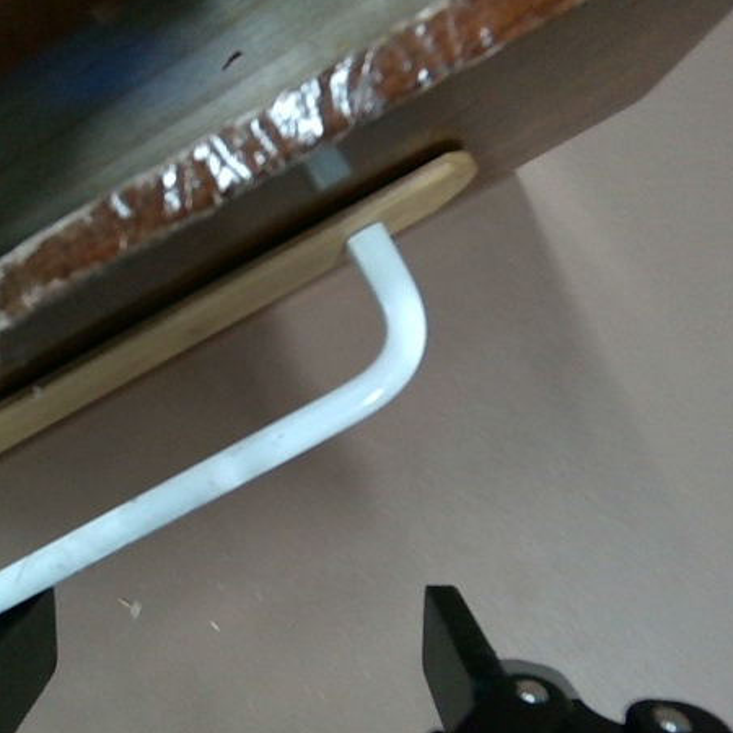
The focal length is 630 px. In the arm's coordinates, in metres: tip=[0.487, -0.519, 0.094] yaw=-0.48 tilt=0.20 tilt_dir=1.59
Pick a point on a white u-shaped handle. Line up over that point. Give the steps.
White u-shaped handle: at (354, 401)
Where the gripper would land: (278, 548)
Gap right in the image ≈ 0.031 m
Gap up in the image ≈ 0.053 m
Image right, in the arm's axes = (cos(yaw), sin(yaw)) = (cos(-0.48), sin(-0.48)) = (0.887, -0.462)
Image up, in the arm's axes = (-sin(yaw), cos(yaw)) = (0.462, 0.887)
Move = gap right × image right + gap up × image up = 0.031 × (0.887, -0.462) + 0.053 × (0.462, 0.887) = (0.052, 0.033) m
Goal = tip + move = (0.487, -0.519) + (0.052, 0.033) = (0.539, -0.486) m
Distance to move = √(0.052² + 0.033²) = 0.062 m
Already lined up (within 0.02 m)? 0.062 ≥ 0.02, so no
